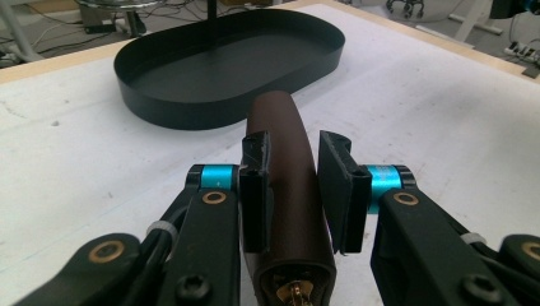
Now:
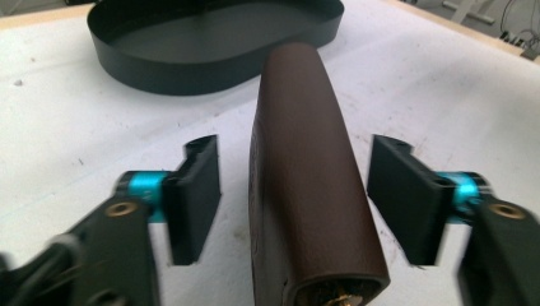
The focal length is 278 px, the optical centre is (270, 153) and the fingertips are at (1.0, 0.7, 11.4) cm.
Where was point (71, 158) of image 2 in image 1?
[102, 192]
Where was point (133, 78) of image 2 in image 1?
[153, 116]
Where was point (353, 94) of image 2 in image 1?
[354, 122]
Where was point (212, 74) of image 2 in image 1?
[223, 110]
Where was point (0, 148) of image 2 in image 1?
[43, 184]
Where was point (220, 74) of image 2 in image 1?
[230, 109]
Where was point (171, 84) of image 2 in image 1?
[187, 120]
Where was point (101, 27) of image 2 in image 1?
[124, 69]
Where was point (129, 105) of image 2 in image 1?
[150, 140]
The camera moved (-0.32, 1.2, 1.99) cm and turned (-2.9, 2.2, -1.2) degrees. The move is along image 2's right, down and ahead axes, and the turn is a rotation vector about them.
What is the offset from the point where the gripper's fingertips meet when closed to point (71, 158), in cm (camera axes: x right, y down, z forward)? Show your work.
Same point in image 1: (102, 192)
Lens distortion: small
Without the rotation = (102, 192) rotated by (2.9, -2.2, 1.2) degrees = (87, 175)
Disparity in y = 175 - 158 = 17 px
Pixels from centre = 175 - 153 = 22 px
Depth = (focal length * move down - pixels from centre * move ahead) / disparity = (278 * 1.2 - 22 * 1.99) / 17 = (333.6 - 43.78) / 17 = 289.82 / 17 = 17.0 cm
Right of the camera ~ -12.3 cm
Down from the camera ~ 0.3 cm
Offset = (right, down, depth) - fingertips = (-12.3, 0.3, 17.0) - (1.0, 0.7, 11.4) = (-13.3, -0.4, 5.6) cm
Between the fingers? no
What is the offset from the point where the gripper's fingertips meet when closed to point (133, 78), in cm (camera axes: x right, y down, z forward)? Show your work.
Same point in image 1: (153, 116)
Lens distortion: small
Without the rotation = (153, 116) rotated by (2.9, -2.2, 1.2) degrees = (140, 98)
Disparity in y = 98 - 78 = 20 px
Pixels from centre = 98 - 153 = -55 px
Depth = (focal length * move down - pixels from centre * move ahead) / disparity = (278 * 1.2 - (-55) * 1.99) / 20 = (333.6 - (-109.45)) / 20 = 443.05 / 20 = 22.2 cm
Right of the camera = (x - centre x) * depth / focal length = (133 - 270) * 22.2 / 278 = -10.9 cm
Down from the camera = (y - centre y) * depth / focal length = (78 - 153) * 22.2 / 278 = -6.0 cm
Offset = (right, down, depth) - fingertips = (-10.9, -6.0, 22.2) - (1.0, 0.7, 11.4) = (-11.9, -6.7, 10.8) cm
Between the fingers? no
